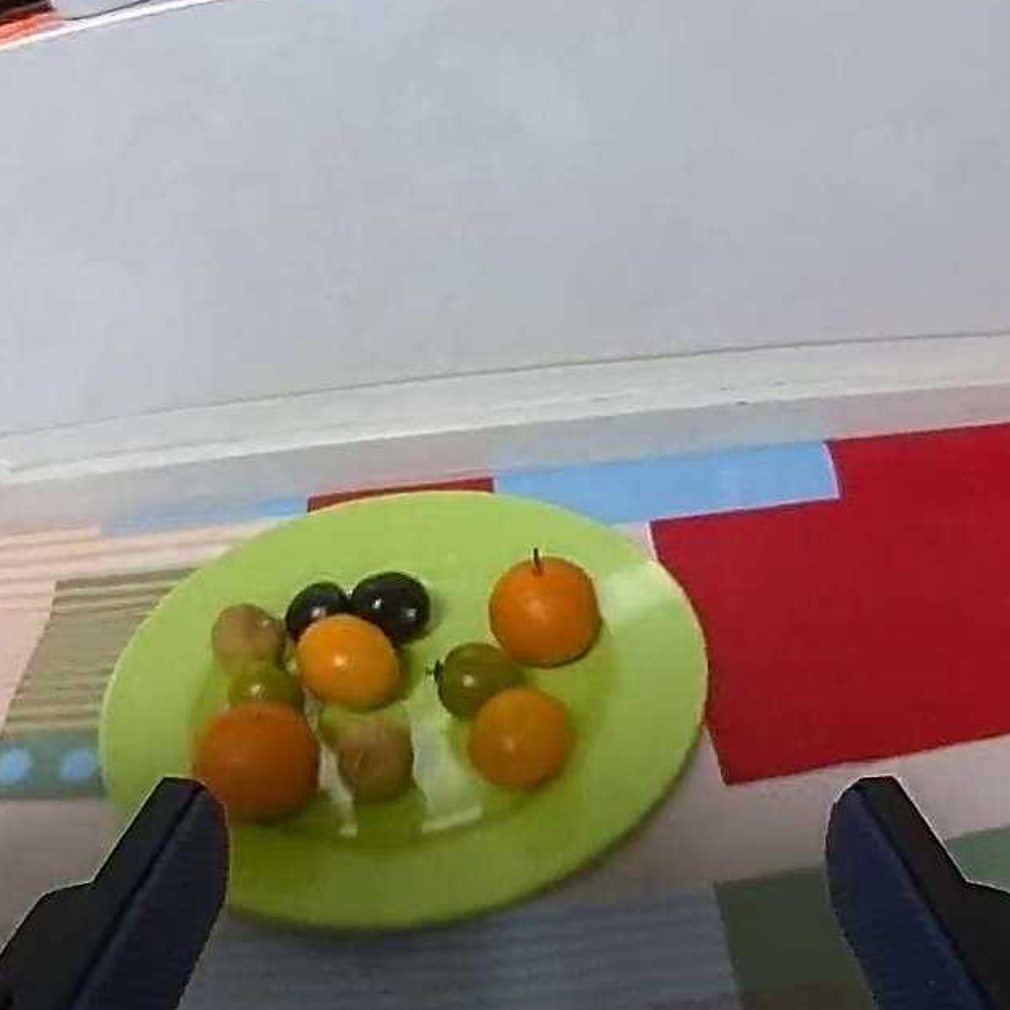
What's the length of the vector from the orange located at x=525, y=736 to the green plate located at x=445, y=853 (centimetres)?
about 4.4 cm
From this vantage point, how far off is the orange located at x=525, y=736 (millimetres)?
about 300 mm
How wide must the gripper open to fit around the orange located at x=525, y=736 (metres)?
about 0.032 m
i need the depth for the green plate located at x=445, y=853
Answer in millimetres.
about 284 mm
